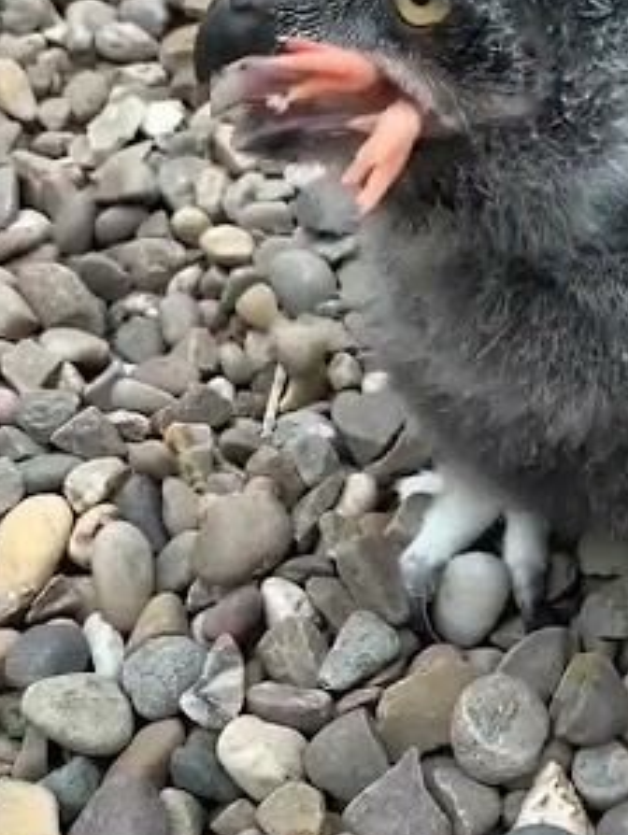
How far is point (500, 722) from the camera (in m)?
0.36
